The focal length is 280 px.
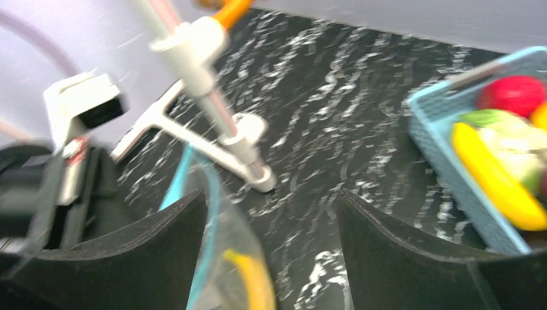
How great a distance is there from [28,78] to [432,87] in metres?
0.732

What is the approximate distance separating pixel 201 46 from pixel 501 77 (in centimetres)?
44.4

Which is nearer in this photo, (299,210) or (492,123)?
(492,123)

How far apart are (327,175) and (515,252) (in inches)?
10.43

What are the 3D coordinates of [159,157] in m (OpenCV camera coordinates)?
(-0.257, -0.001, 0.627)

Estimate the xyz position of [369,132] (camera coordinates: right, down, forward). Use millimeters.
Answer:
(175, -46, 509)

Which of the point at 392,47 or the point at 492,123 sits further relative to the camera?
the point at 392,47

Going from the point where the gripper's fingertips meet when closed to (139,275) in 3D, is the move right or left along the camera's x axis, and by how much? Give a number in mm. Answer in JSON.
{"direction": "left", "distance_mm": 35}

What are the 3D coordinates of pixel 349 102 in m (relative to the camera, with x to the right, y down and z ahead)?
(0.150, -0.110, 0.557)

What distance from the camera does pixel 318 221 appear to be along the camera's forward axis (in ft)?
1.491

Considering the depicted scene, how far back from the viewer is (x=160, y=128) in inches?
26.37

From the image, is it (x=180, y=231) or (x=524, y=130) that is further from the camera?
(x=524, y=130)

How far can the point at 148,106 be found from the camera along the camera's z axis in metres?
0.759

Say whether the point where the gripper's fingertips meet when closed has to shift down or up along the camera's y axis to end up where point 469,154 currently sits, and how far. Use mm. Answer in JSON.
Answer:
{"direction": "up", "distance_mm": 23}

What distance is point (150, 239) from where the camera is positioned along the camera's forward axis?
0.269ft

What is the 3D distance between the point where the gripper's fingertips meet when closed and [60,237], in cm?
16.9

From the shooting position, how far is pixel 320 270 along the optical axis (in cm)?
41.7

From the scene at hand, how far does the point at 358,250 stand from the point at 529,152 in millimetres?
365

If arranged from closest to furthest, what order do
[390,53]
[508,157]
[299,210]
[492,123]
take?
[508,157] < [492,123] < [299,210] < [390,53]

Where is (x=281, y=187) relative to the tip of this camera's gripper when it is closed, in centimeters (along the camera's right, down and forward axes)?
(1.6, 3.4, 35.6)

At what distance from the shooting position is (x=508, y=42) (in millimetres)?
503

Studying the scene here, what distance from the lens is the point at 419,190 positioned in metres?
0.434

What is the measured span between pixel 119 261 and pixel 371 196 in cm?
43.4

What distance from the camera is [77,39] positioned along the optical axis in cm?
57.5

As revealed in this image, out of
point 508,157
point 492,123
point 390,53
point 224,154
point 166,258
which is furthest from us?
point 390,53

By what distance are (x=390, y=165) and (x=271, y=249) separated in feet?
0.793

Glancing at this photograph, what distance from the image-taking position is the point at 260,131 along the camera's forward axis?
39.1 centimetres
